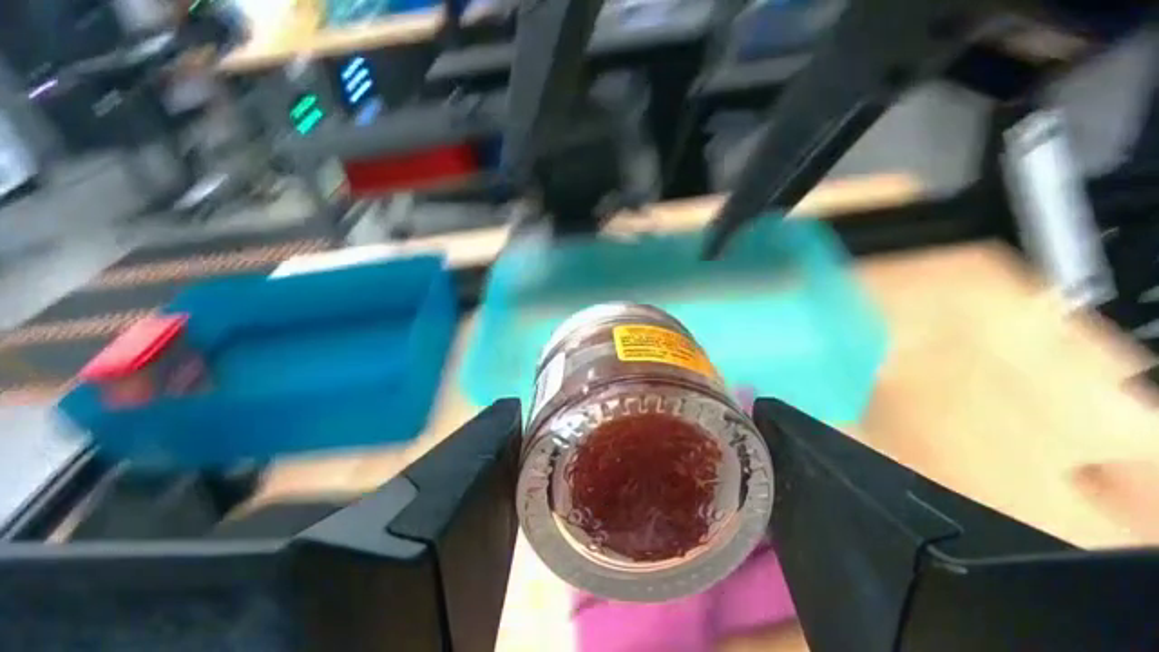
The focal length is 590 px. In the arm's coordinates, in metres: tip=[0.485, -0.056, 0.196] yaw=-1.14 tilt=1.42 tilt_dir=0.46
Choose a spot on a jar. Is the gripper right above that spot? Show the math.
Jar: at (638, 460)
Where the gripper would land: (638, 434)
Gap right in the picture ~ -0.001 m
Gap up in the picture ~ -0.021 m
Picture right, in the arm's axes = (cos(yaw), sin(yaw)) = (cos(-1.14), sin(-1.14)) = (0.418, -0.909)
Picture up, in the arm's axes = (-sin(yaw), cos(yaw)) = (0.909, 0.418)
Move = gap right * picture right + gap up * picture up = -0.001 * (0.418, -0.909) + (-0.021) * (0.909, 0.418) = (-0.020, -0.008) m
Goal = tip + move = (0.485, -0.056) + (-0.020, -0.008) = (0.465, -0.064) m
Distance to move = sqrt((-0.020)**2 + (-0.008)**2) = 0.022 m
Lined up (within 0.02 m)? 0.022 >= 0.02, so no
